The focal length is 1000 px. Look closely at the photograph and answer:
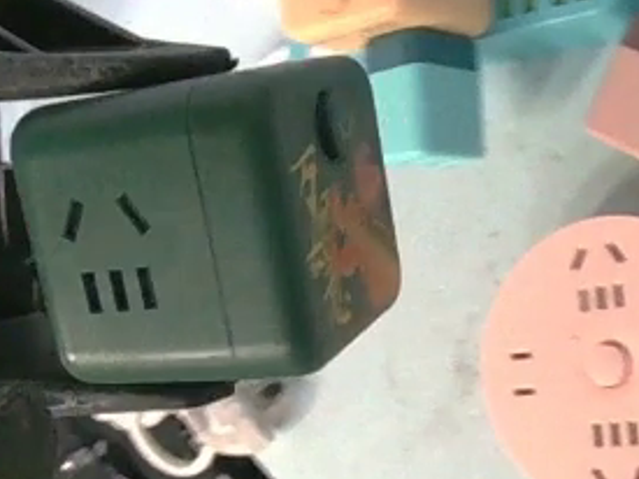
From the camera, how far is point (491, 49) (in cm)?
38.3

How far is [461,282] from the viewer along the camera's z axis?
406mm

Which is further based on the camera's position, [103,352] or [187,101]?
[103,352]

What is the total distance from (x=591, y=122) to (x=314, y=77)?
0.189 meters

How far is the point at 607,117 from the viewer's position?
1.117 feet

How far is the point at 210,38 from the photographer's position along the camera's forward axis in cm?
52.8

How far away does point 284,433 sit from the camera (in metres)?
0.467

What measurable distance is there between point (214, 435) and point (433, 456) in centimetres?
10.7

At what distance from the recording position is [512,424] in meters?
0.350

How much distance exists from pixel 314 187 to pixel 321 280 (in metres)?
0.017

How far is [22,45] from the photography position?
0.206m

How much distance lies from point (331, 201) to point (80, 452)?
0.424m

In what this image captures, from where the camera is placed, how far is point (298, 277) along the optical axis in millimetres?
175

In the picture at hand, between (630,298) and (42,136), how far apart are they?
0.682ft

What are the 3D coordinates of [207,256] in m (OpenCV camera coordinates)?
(-0.019, 0.003, 0.177)

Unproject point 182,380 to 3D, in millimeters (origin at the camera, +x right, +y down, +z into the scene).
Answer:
(-26, 27, 191)

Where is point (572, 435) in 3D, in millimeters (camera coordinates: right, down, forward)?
(86, 67, 334)

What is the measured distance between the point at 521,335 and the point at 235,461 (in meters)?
0.196

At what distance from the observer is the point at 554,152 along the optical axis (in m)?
0.381
